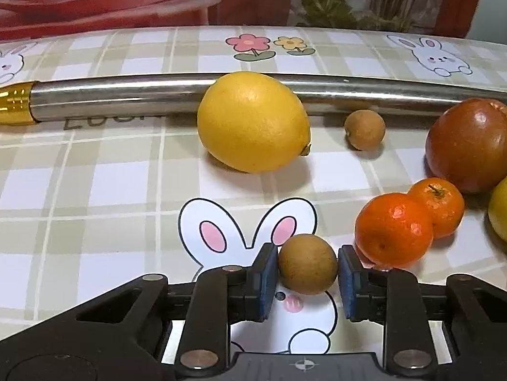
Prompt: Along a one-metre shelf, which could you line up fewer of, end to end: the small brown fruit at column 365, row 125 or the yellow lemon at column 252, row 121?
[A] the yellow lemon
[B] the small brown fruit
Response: A

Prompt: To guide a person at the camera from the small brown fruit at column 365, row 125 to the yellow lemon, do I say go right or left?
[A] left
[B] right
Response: A

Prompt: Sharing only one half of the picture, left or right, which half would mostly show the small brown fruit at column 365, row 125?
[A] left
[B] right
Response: B

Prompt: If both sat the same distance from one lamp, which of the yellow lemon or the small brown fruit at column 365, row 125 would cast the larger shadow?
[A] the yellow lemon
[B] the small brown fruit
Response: A

